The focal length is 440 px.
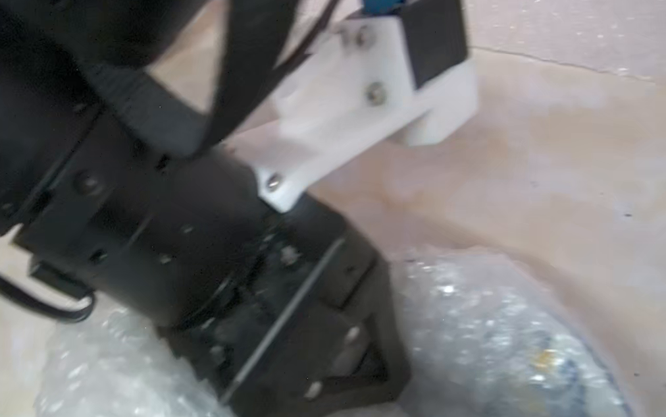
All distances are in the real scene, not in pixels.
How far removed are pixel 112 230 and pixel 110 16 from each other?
0.052 meters

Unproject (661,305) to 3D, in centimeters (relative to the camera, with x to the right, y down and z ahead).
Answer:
(14.4, 4.1, 22.4)

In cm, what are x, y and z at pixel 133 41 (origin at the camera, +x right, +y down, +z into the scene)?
(-3.8, -3.0, 8.1)

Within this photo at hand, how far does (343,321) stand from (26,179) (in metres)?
0.093

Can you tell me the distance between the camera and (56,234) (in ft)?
0.329

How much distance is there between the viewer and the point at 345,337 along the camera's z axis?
13.8 cm

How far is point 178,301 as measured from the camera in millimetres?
124

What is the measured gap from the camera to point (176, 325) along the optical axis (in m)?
0.130

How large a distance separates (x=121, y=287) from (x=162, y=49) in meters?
0.063

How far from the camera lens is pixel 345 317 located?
0.136 metres

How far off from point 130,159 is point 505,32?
322mm

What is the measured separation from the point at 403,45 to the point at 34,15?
11.2 centimetres

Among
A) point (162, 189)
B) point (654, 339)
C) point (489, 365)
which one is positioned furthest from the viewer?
point (654, 339)

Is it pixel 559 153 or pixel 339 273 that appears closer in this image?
pixel 339 273

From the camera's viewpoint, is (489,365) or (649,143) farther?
(649,143)

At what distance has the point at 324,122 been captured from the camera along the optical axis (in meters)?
0.154

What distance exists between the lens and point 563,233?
0.253 metres

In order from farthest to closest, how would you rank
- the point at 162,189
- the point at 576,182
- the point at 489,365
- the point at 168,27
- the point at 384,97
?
the point at 576,182, the point at 489,365, the point at 384,97, the point at 162,189, the point at 168,27

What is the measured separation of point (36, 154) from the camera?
9.3 centimetres

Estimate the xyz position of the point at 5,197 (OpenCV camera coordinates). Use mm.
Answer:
(-76, -3, 92)

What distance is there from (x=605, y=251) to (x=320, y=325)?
178mm

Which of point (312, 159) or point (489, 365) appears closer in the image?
point (312, 159)

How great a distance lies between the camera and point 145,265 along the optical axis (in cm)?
11.5
